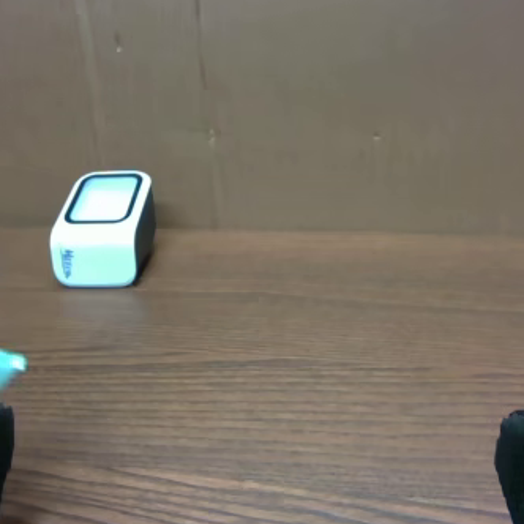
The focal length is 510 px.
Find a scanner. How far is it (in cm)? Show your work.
Location: (103, 226)
Edge pixels: (52, 229), (155, 229)
Apparent size = 155 - 52 = 103 px
True size ≈ 10.8 cm
Depth = focal length * true size / apparent size = 510 * 10.8 / 103 = 53.5 cm
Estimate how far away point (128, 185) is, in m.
0.562
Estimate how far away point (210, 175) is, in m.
0.625
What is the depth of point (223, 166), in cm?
61.7
